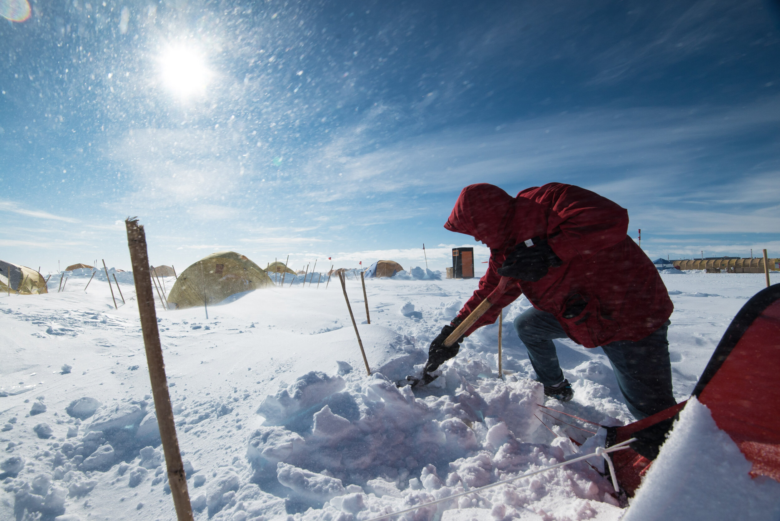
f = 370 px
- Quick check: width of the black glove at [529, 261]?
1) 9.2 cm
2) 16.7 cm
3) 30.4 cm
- 2) 16.7 cm
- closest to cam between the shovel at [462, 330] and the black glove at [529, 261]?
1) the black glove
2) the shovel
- 1) the black glove
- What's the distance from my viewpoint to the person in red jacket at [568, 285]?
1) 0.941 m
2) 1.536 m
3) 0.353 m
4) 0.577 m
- 2) 1.536 m
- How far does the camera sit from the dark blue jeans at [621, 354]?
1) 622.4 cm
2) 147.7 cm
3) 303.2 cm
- 2) 147.7 cm
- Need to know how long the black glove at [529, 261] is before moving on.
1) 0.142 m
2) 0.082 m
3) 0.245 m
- 3) 0.245 m
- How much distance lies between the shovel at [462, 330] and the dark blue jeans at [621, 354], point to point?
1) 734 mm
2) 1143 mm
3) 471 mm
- 1) 734 mm
